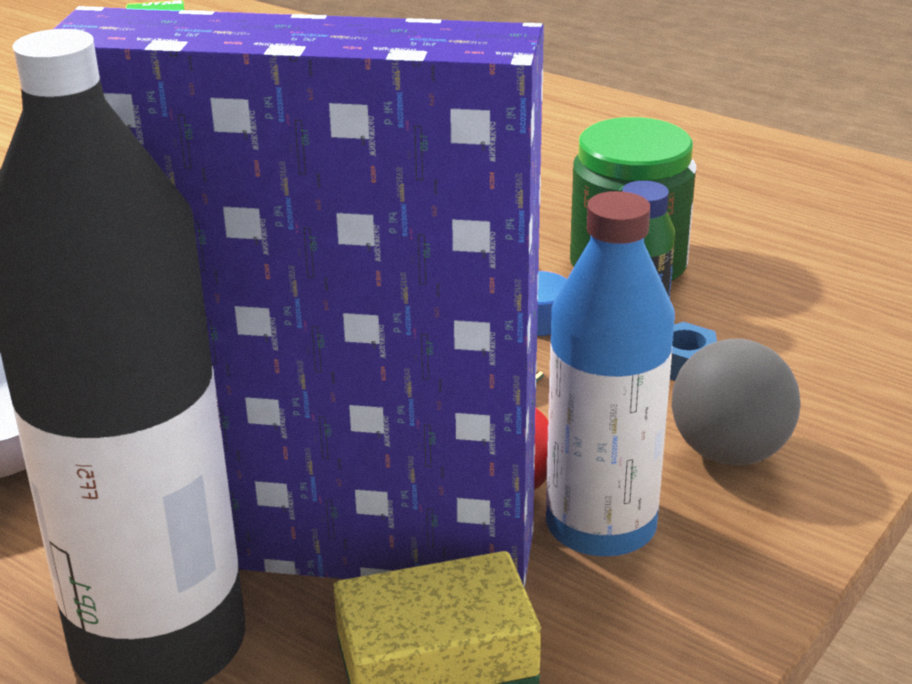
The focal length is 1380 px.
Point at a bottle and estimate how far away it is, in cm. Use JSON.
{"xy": [608, 386], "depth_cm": 68.2}
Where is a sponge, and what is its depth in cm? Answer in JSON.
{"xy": [439, 624], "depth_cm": 64.4}
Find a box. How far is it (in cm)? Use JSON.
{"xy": [354, 269], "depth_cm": 62.4}
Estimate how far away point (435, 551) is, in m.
0.71
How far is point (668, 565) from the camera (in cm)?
73.4
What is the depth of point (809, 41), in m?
3.86
